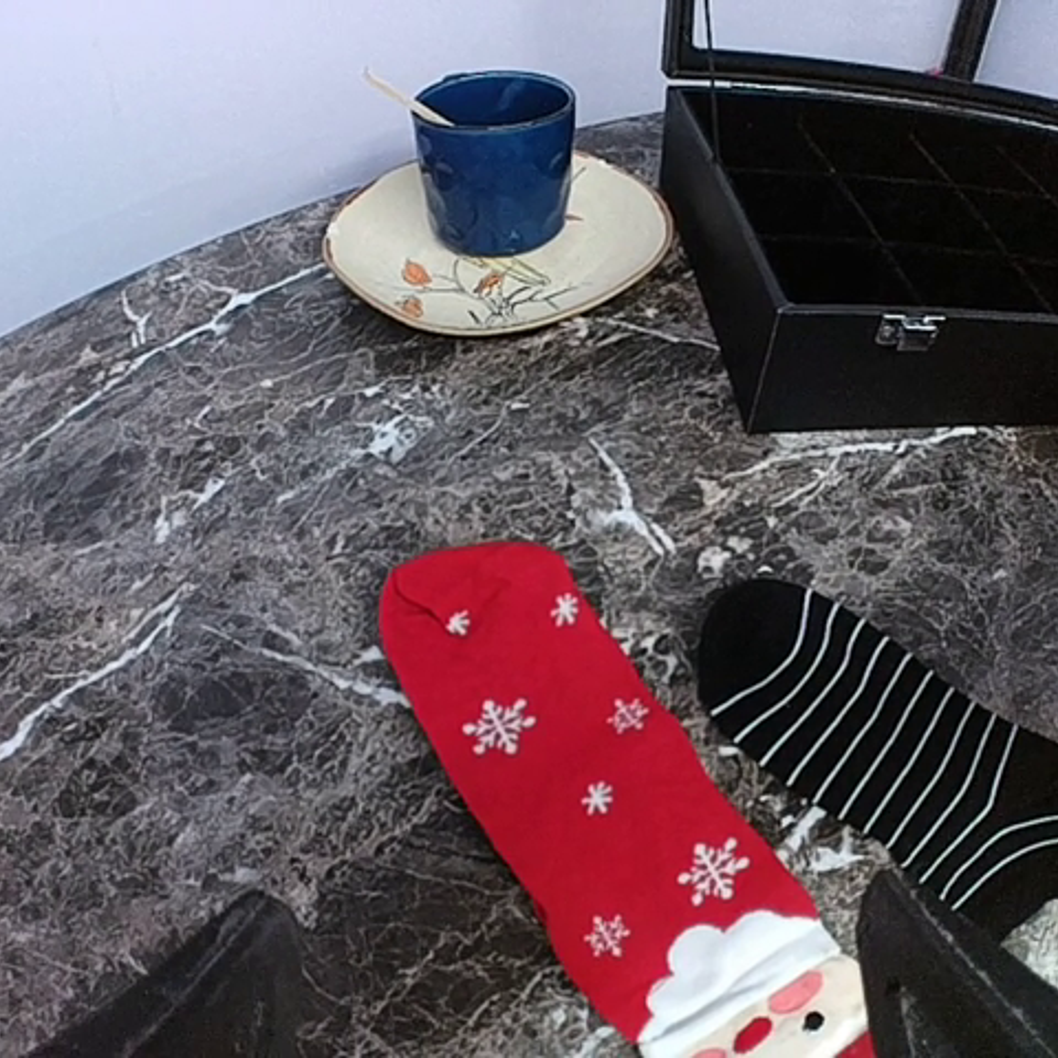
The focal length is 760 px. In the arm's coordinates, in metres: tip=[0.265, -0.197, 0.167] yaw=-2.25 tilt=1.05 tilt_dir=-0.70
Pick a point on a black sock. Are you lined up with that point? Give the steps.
Black sock: at (990, 814)
Where the gripper would land if it went straight down: (566, 976)
Gap right in the image: about 0.161 m
Gap up in the image: about 0.043 m
Image right, in the arm's axes = (cos(yaw), sin(yaw)) = (cos(-2.25), sin(-2.25)) = (-0.628, -0.778)
Image up, in the arm's axes = (-sin(yaw), cos(yaw)) = (0.778, -0.628)
Move = gap right * image right + gap up * image up = 0.161 * (-0.628, -0.778) + 0.043 * (0.778, -0.628) = (-0.068, -0.152) m
New position = tip + move = (0.265, -0.197) + (-0.068, -0.152) = (0.197, -0.349) m
Length of the move = sqrt((-0.068)^2 + (-0.152)^2) = 0.167 m
Lined up (within 0.02 m)? 0.167 >= 0.02, so no
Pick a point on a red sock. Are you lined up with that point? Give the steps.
Red sock: at (677, 920)
Where the gripper would land if it went straight down: (566, 976)
Gap right in the image: about 0.037 m
Gap up in the image: about 0.018 m
Image right, in the arm's axes = (cos(yaw), sin(yaw)) = (cos(-2.25), sin(-2.25)) = (-0.628, -0.778)
Image up, in the arm's axes = (-sin(yaw), cos(yaw)) = (0.778, -0.628)
Move = gap right * image right + gap up * image up = 0.037 * (-0.628, -0.778) + 0.018 * (0.778, -0.628) = (-0.009, -0.040) m
New position = tip + move = (0.265, -0.197) + (-0.009, -0.040) = (0.256, -0.237) m
Length of the move = sqrt((-0.009)^2 + (-0.040)^2) = 0.041 m
Lined up (within 0.02 m)? 0.041 >= 0.02, so no
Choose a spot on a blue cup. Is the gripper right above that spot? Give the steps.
Blue cup: at (497, 166)
Where the gripper would land if it went straight down: (566, 976)
Gap right in the image: about -0.031 m
Gap up in the image: about 0.355 m
Image right, in the arm's axes = (cos(yaw), sin(yaw)) = (cos(-2.25), sin(-2.25)) = (-0.628, -0.778)
Image up, in the arm's axes = (-sin(yaw), cos(yaw)) = (0.778, -0.628)
Move = gap right * image right + gap up * image up = -0.031 * (-0.628, -0.778) + 0.355 * (0.778, -0.628) = (0.296, -0.199) m
New position = tip + move = (0.265, -0.197) + (0.296, -0.199) = (0.561, -0.396) m
Length of the move = sqrt(0.296^2 + (-0.199)^2) = 0.357 m
Lined up (within 0.02 m)? 0.357 >= 0.02, so no
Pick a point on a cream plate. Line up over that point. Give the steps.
Cream plate: at (384, 252)
Where the gripper would land if it went straight down: (566, 976)
Gap right in the image: about -0.101 m
Gap up in the image: about 0.369 m
Image right, in the arm's axes = (cos(yaw), sin(yaw)) = (cos(-2.25), sin(-2.25)) = (-0.628, -0.778)
Image up, in the arm's axes = (-sin(yaw), cos(yaw)) = (0.778, -0.628)
Move = gap right * image right + gap up * image up = -0.101 * (-0.628, -0.778) + 0.369 * (0.778, -0.628) = (0.351, -0.153) m
New position = tip + move = (0.265, -0.197) + (0.351, -0.153) = (0.616, -0.350) m
Length of the move = sqrt(0.351^2 + (-0.153)^2) = 0.383 m
Already lined up (within 0.02 m)? 0.383 >= 0.02, so no
